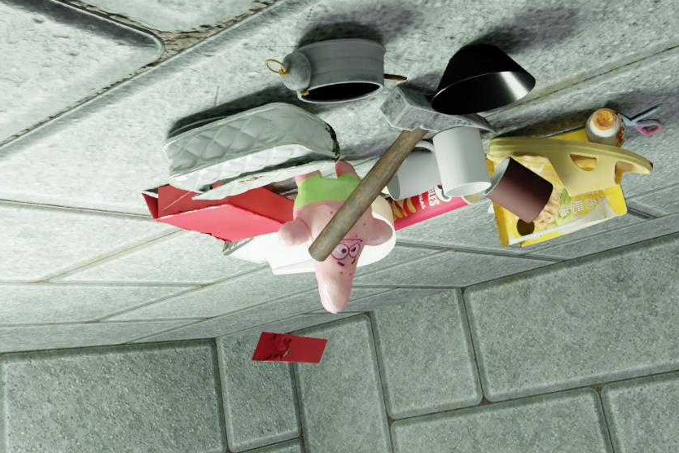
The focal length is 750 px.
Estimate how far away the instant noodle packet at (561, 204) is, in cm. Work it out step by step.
Edges: (497, 229), (620, 186)
Actual span parallel to the image plane ≈ 22.4 cm
Apparent span = √((620 − 497)² + (229 − 186)²) = 130 px
Distance = focal length × actual span / apparent span = 750 × 22.4 / 130 = 129.2 cm
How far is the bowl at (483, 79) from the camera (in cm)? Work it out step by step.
Edges: (431, 100), (535, 80)
Actual span parallel to the image plane ≈ 12.4 cm
Apparent span = √((535 − 431)² + (100 − 80)²) = 106 px
Distance = focal length × actual span / apparent span = 750 × 12.4 / 106 = 87.7 cm
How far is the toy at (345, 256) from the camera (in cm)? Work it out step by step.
Edges: (313, 171), (390, 250)
Actual span parallel to the image plane ≈ 16.7 cm
Apparent span = √((390 − 313)² + (250 − 171)²) = 110 px
Distance = focal length × actual span / apparent span = 750 × 16.7 / 110 = 113.9 cm
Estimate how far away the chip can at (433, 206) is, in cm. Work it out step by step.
Edges: (394, 220), (479, 194)
Actual span parallel to the image plane ≈ 16.9 cm
Apparent span = √((479 − 394)² + (220 − 194)²) = 89 px
Distance = focal length × actual span / apparent span = 750 × 16.9 / 89 = 142.4 cm
